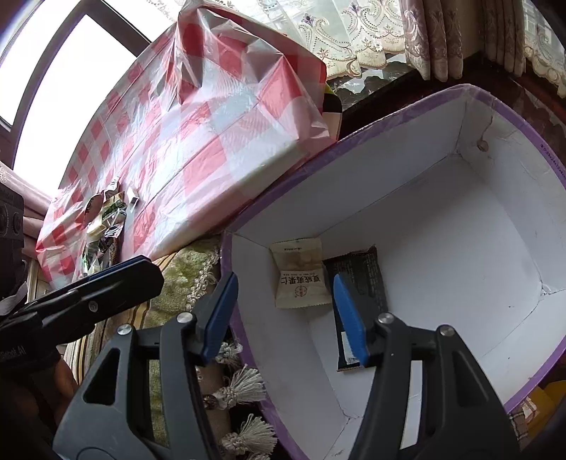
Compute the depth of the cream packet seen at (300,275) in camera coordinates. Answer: approx. 23.7 cm
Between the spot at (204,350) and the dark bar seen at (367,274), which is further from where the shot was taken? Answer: the dark bar seen at (367,274)
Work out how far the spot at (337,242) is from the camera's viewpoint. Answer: approx. 25.3 cm
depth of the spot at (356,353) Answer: approx. 7.1 cm
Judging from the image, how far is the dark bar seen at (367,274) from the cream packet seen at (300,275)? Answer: approx. 7.3 cm
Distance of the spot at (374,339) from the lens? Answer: approx. 6.7 cm
